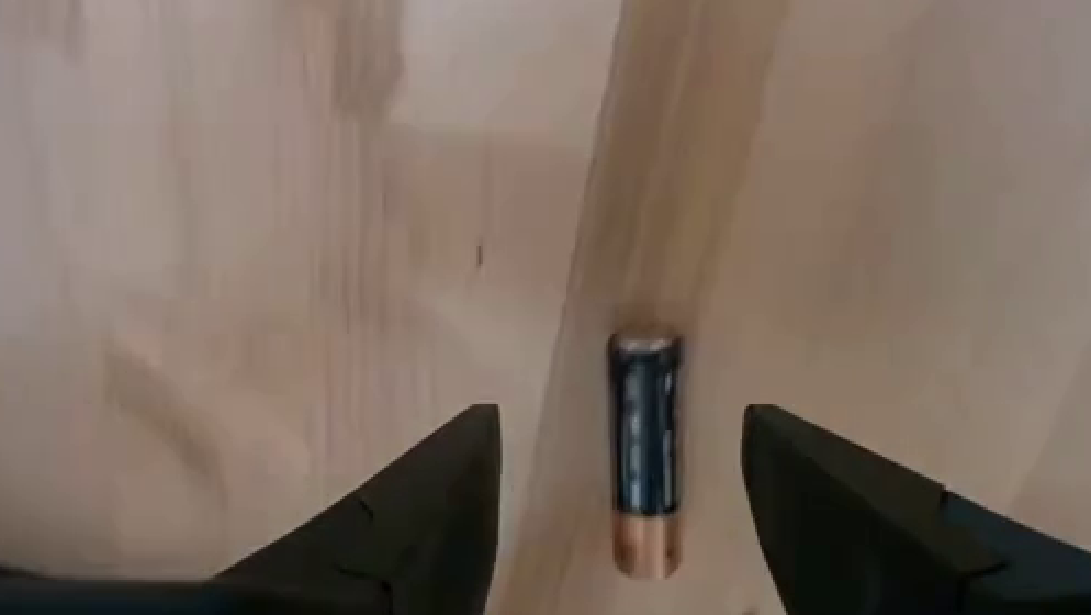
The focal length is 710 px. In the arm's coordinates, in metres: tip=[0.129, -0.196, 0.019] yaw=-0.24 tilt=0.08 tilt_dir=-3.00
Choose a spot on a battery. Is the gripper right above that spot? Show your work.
Battery: pixel (644, 350)
Where the gripper would land: (618, 371)
Gap right in the picture ≈ 0.004 m
Gap up in the picture ≈ 0.003 m
Picture right, in the arm's axes = (cos(yaw), sin(yaw)) = (cos(-0.24), sin(-0.24)) = (0.971, -0.238)
Picture up, in the arm's axes = (-sin(yaw), cos(yaw)) = (0.238, 0.971)
Move = gap right · picture right + gap up · picture up = 0.004 · (0.971, -0.238) + 0.003 · (0.238, 0.971) = (0.005, 0.002) m
Goal = tip + move = (0.129, -0.196) + (0.005, 0.002) = (0.134, -0.194) m
Distance to move = √(0.005² + 0.002²) = 0.005 m
Lined up (within 0.02 m)? 0.005 < 0.02, so yes
